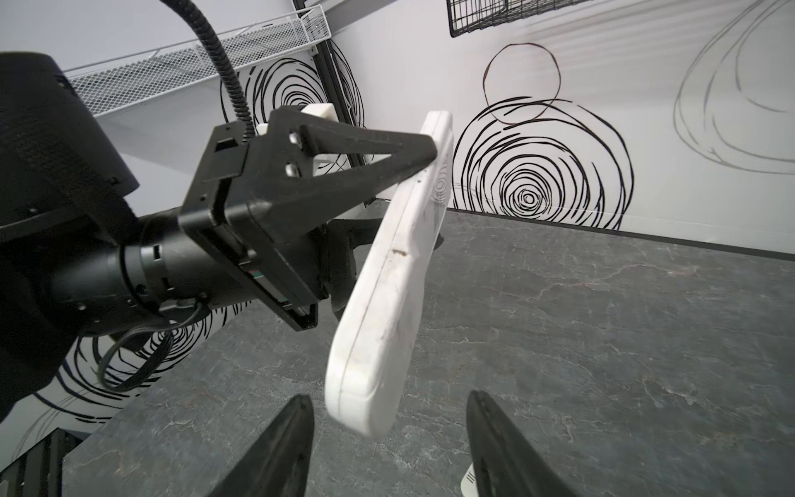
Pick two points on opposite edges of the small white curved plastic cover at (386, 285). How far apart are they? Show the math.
Real size ≈ 14.1 cm
Opposite edges: (351, 429), (430, 112)
Apparent size = √((430 − 351)² + (429 − 112)²) = 327 px
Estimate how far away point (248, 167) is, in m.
0.109
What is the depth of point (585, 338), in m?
0.322
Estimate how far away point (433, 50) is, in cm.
51.3
